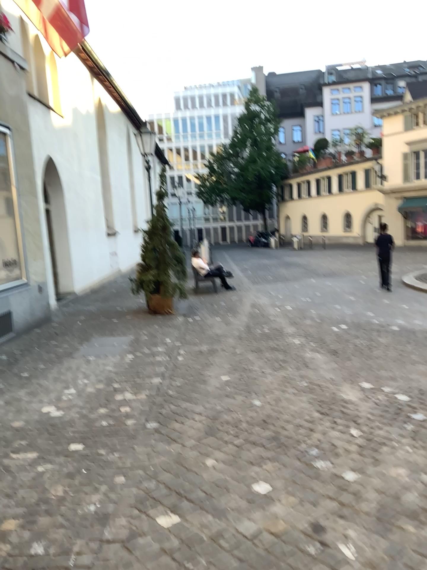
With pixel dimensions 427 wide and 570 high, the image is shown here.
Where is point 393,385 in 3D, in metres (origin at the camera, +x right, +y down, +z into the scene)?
(1.72, 1.01, 4.50)

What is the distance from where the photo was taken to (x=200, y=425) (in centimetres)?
393

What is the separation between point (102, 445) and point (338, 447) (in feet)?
5.74

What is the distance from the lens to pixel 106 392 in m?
4.98

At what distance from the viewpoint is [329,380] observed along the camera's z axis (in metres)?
4.79

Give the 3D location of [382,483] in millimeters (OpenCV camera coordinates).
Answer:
(990, 1190, 2758)

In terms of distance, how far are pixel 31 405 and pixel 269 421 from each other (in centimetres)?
241

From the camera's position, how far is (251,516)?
2.53 m

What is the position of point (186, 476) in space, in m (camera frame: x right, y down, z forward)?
(-0.17, 1.27, 3.04)

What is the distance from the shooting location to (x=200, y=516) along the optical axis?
8.41 ft

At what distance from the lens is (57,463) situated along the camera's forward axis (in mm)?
3350

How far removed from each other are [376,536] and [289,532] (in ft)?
1.35

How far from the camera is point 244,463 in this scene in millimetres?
3176

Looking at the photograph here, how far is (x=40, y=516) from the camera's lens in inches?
104

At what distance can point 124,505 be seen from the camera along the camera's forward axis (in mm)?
2717
